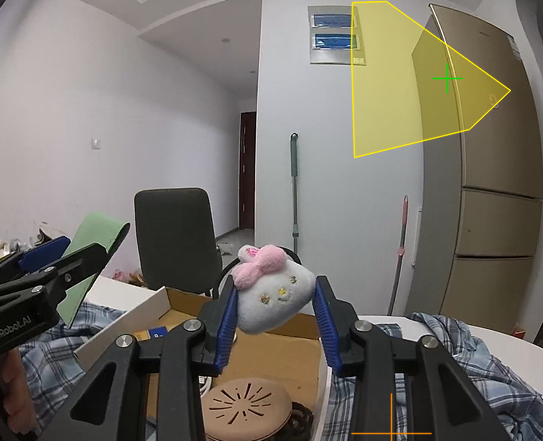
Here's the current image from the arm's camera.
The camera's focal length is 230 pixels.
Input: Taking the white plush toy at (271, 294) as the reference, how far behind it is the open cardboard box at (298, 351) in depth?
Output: Estimated 147 mm.
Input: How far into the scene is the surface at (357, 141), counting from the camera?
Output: It's about 1139 mm away.
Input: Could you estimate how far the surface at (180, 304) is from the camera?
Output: I'd say 311 mm.
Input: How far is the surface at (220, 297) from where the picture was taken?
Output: Maybe 94 mm.
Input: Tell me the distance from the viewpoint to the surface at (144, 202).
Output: Roughly 882 mm.
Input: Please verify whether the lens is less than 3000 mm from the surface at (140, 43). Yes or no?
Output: Yes.
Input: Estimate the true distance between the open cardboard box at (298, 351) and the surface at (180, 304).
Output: Looks like 182 mm.
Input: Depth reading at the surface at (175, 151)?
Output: I'd say 2412 mm.
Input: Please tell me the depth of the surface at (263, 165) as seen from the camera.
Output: 1302 mm.
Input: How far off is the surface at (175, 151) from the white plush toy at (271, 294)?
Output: That's roughly 2687 mm.
